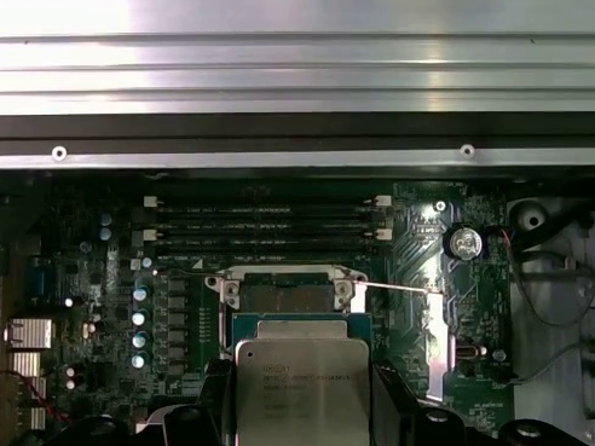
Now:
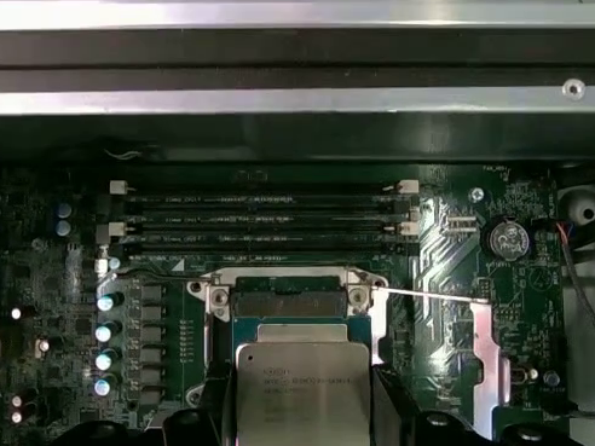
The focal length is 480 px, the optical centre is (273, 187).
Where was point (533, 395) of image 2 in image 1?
[485, 369]
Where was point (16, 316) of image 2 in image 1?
[69, 304]
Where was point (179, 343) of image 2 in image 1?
[199, 327]
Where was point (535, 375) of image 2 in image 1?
[484, 351]
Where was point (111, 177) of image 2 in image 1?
[145, 193]
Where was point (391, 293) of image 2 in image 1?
[369, 286]
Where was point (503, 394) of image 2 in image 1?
[451, 363]
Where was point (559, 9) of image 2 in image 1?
[512, 50]
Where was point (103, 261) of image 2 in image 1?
[137, 260]
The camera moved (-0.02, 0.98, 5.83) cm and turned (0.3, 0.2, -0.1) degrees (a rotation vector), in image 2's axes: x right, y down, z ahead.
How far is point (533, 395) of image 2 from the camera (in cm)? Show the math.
Match in image 1: (485, 369)
Lens distortion: small
Without the rotation = (485, 369) rotated by (-0.3, -0.2, 0.1) degrees = (483, 372)
Disparity in x = 483 - 533 = -50 px
Pixels from centre = 483 - 273 = 210 px
Depth = (focal length * move right - pixels from centre * move ahead) / disparity = (480 * (-0.02) - 210 * 5.83) / (-50) = (-9.6 - 1224.3) / (-50) = -1233.9 / (-50) = 24.7 cm
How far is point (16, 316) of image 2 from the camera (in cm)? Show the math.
Match in image 1: (69, 304)
Lens distortion: small
Without the rotation = (69, 304) rotated by (-0.3, -0.2, 0.1) degrees = (67, 306)
Disparity in x = 67 - 16 = 51 px
Pixels from centre = 67 - 273 = -206 px
Depth = (focal length * move right - pixels from centre * move ahead) / disparity = (480 * (-0.02) - (-206) * 5.83) / 51 = (-9.6 - (-1200.98)) / 51 = 1191.38 / 51 = 23.4 cm
